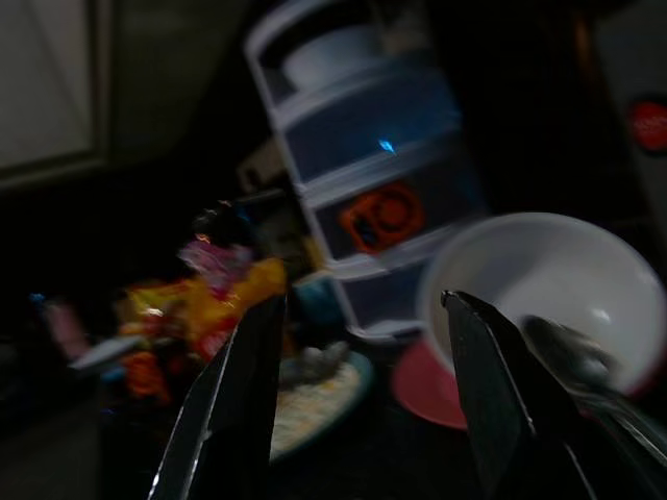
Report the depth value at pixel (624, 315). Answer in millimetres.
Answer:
270
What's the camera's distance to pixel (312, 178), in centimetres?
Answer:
52.6
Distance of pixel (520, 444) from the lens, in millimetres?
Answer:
66
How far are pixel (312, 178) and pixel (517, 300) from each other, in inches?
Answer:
11.4
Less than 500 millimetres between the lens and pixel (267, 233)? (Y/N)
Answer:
N.
